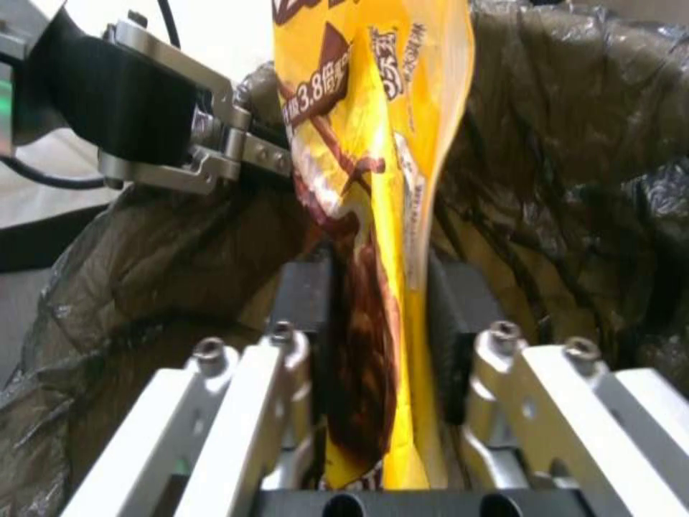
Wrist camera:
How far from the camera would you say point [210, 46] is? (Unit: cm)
56.6 cm
